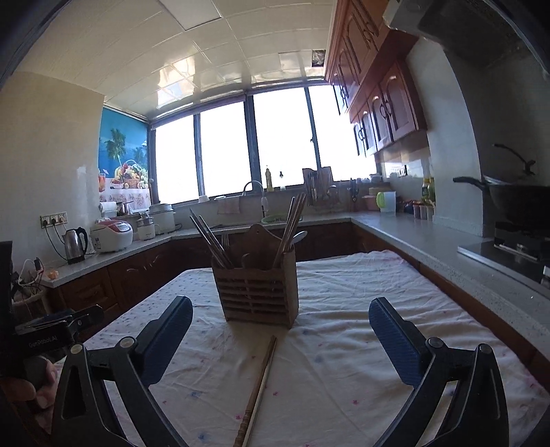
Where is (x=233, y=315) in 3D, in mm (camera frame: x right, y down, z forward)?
(-93, 160, 397)

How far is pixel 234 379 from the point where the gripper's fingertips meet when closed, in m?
0.203

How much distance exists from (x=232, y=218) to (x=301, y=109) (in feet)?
4.599

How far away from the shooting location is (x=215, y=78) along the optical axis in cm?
165.8

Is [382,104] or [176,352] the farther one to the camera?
[382,104]

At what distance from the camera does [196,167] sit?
222.4cm

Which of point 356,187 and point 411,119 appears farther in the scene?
point 356,187

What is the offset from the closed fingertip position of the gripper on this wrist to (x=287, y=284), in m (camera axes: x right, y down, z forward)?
(0.013, 0.045, 0.223)

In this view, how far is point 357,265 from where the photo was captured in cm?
61.9

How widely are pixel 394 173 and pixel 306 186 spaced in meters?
0.847

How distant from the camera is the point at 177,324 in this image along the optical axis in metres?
0.086

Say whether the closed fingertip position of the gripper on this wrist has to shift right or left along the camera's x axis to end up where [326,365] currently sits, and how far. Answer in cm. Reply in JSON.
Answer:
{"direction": "right", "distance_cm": 6.5}

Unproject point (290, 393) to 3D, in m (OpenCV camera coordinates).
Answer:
(0.014, 0.193, 0.208)

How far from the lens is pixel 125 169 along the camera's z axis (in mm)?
1780

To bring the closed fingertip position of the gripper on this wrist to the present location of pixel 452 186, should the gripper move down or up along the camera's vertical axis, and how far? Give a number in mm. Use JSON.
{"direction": "up", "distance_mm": 244}

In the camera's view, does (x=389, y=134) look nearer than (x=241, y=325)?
No

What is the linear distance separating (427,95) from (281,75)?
171.4cm

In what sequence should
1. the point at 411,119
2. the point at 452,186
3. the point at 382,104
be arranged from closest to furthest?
1. the point at 452,186
2. the point at 411,119
3. the point at 382,104

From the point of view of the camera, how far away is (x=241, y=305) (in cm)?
38.4

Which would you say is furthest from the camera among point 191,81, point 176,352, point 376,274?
point 191,81

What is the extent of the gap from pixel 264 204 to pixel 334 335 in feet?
5.373

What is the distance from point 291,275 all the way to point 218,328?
0.584 ft

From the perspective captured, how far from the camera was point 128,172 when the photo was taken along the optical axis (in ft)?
5.953

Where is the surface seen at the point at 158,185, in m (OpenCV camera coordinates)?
(-1.530, -0.634, 2.311)

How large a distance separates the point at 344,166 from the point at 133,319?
2153 millimetres

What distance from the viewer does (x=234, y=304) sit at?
38.9 cm

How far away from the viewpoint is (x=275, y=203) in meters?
1.986
